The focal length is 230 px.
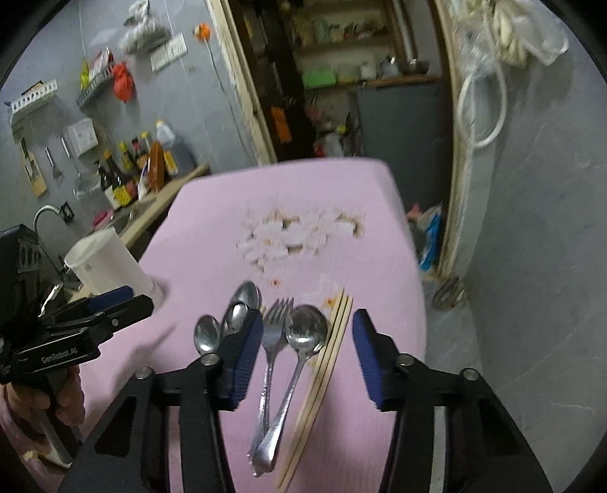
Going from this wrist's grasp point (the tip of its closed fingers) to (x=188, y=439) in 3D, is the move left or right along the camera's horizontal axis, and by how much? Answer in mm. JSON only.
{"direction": "left", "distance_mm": 32}

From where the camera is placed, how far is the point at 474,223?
75.5 centimetres

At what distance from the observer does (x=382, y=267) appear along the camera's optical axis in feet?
0.818

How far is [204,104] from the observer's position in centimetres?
63.9

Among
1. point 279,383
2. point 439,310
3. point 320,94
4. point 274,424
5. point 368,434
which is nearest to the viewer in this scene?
point 368,434

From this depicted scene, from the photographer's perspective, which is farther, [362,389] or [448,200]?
[448,200]

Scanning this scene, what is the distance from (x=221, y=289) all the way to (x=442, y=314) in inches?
39.05

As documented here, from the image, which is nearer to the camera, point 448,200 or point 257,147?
point 257,147

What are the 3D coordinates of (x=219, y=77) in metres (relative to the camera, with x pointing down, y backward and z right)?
(-0.591, -0.568, -0.286)

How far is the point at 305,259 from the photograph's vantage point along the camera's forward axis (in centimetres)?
28.7

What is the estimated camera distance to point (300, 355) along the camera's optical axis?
0.193 m

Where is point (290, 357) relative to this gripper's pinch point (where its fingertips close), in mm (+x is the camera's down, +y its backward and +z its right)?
(54, -65, -14)

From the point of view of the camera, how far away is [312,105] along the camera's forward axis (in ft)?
5.517

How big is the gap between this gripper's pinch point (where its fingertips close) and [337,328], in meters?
0.087

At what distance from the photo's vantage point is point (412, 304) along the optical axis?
21.3cm

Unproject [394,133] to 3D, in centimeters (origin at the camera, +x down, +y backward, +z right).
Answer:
(-57.3, -93.0, 42.1)

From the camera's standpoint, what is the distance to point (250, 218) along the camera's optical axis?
403mm

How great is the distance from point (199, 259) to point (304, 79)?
1.724 m

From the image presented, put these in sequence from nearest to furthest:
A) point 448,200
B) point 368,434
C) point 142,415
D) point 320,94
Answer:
1. point 142,415
2. point 368,434
3. point 448,200
4. point 320,94

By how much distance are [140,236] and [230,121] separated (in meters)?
0.485

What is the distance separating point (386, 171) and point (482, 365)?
87.2 cm

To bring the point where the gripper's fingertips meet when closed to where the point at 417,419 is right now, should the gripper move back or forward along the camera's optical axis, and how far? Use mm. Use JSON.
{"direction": "back", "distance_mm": 82}

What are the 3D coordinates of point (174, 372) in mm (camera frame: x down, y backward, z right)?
(45, -72, -51)

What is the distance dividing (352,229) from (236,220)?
213mm

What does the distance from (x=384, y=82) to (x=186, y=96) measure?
2.727ft

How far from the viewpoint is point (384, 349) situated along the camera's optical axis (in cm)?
8.5

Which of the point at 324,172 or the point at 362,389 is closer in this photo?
the point at 362,389
